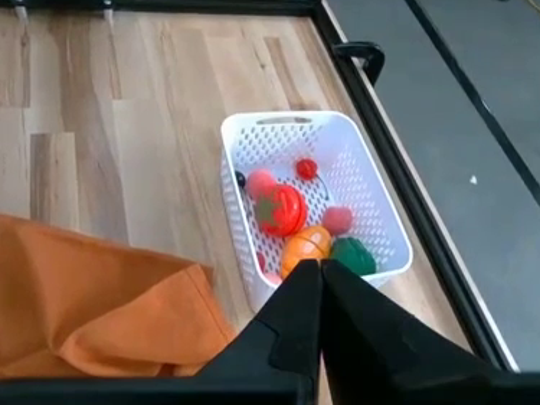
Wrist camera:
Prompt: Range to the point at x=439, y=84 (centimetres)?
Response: 219.9 centimetres.

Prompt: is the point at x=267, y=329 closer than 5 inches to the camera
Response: Yes.

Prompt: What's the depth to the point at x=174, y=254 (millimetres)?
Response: 464 millimetres.

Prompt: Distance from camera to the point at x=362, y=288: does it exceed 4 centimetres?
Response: Yes.

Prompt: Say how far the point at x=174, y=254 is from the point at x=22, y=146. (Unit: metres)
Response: 0.201 metres.

